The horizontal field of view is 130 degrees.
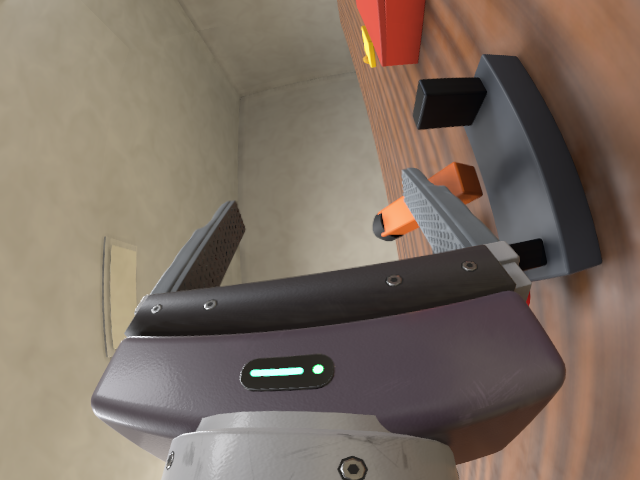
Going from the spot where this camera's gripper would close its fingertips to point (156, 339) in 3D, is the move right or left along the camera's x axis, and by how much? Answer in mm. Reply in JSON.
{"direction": "left", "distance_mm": 44}

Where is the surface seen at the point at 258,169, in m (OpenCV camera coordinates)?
(-1.265, -1.450, 5.594)

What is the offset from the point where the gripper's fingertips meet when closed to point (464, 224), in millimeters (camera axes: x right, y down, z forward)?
(57, 20, -82)

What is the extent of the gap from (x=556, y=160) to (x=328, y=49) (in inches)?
251.82

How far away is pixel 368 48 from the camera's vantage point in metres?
0.369

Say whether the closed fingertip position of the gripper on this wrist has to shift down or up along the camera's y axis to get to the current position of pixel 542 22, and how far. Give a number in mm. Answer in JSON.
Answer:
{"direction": "up", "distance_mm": 97}

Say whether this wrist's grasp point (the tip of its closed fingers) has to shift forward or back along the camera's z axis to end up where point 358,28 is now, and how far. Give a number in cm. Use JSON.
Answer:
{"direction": "forward", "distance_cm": 56.4}

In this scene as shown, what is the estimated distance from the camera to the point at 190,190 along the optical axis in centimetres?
377.9

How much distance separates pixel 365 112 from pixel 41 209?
568.4cm

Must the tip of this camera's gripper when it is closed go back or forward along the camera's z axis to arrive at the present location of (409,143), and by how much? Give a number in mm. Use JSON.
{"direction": "forward", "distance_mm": 324}

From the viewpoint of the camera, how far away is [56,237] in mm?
1546

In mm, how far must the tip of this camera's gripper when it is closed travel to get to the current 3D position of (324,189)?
5146

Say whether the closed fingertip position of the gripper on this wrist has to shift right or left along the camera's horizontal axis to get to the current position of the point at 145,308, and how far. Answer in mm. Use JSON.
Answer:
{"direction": "left", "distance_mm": 57}

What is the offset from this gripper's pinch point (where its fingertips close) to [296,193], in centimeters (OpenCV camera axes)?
(-44.8, -86.1, 514.0)

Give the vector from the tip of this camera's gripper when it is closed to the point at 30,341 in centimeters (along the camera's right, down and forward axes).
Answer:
(-203.2, 73.9, 94.9)

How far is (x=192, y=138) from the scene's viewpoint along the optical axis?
12.890 feet

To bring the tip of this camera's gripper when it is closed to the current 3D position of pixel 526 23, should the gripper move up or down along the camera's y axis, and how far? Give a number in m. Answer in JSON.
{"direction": "up", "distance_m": 0.106}

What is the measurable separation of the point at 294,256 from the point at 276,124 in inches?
116.53

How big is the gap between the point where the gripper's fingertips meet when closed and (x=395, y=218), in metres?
0.067

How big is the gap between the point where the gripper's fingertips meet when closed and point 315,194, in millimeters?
5138
